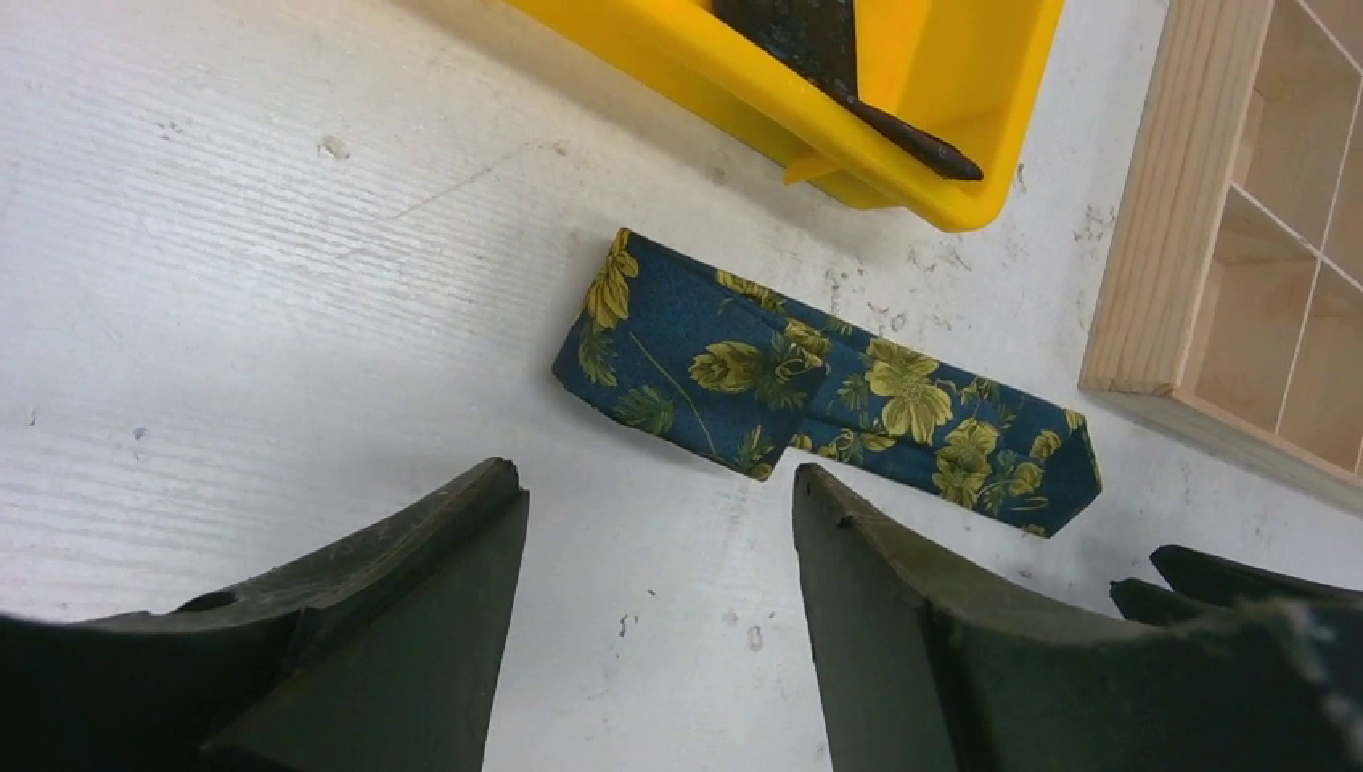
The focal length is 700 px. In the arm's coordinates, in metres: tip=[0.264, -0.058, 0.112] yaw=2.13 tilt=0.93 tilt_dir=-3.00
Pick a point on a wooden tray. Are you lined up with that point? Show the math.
Wooden tray: pixel (1223, 354)
Spot straight below the gripper: (522, 425)
Gap right in the picture ~ 0.427 m
Gap up in the picture ~ 0.025 m
Picture right, in the arm's axes = (cos(yaw), sin(yaw)) = (cos(2.13), sin(2.13)) = (-0.531, 0.848)
Picture up, in the arm's axes = (-sin(yaw), cos(yaw)) = (-0.848, -0.531)
Move = gap right * picture right + gap up * picture up = 0.427 * (-0.531, 0.848) + 0.025 * (-0.848, -0.531) = (-0.248, 0.349) m
New position = tip + move = (0.264, -0.058) + (-0.248, 0.349) = (0.016, 0.291) m
Distance to move = sqrt((-0.248)**2 + 0.349**2) = 0.428 m
Lined up (within 0.02 m)? 0.428 >= 0.02, so no
